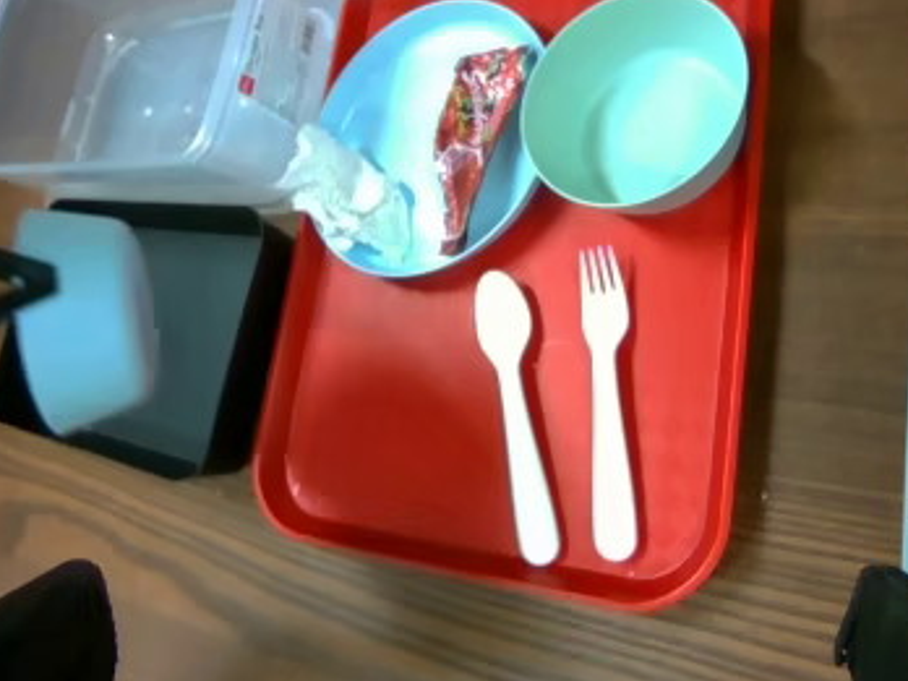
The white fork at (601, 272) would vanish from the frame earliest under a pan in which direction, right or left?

left

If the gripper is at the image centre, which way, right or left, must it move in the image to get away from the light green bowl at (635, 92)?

left

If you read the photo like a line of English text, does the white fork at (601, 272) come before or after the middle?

after

